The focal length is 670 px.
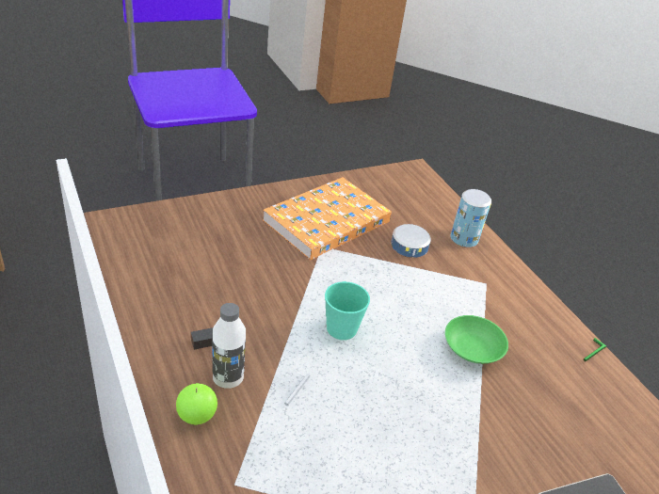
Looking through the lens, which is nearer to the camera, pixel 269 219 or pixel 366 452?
pixel 366 452

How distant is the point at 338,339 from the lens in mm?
1268

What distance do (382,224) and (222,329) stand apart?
0.600 meters

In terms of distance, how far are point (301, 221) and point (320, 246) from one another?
3.48 inches

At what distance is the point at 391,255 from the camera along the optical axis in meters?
1.482

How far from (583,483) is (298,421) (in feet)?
1.545

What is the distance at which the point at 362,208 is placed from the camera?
1.556 meters

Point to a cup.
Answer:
[348,302]

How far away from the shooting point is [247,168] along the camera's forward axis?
2.819 meters

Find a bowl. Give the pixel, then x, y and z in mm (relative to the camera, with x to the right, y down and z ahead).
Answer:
(476, 339), at (287, 180, 1304)

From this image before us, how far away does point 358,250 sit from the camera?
4.862ft

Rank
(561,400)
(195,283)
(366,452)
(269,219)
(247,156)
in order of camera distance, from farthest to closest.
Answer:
(247,156) > (269,219) > (195,283) > (561,400) > (366,452)

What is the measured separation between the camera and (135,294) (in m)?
1.303

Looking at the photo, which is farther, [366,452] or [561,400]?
[561,400]

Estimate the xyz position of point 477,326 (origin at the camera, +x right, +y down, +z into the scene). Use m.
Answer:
(0.292, 0.156, 1.319)

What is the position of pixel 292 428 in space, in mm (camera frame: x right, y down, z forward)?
(-61, 299, 1103)

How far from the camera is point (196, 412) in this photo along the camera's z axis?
41.44 inches

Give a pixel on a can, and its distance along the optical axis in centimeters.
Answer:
(410, 241), 147.2 centimeters

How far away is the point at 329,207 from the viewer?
5.066ft

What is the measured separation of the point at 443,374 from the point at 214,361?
1.373ft
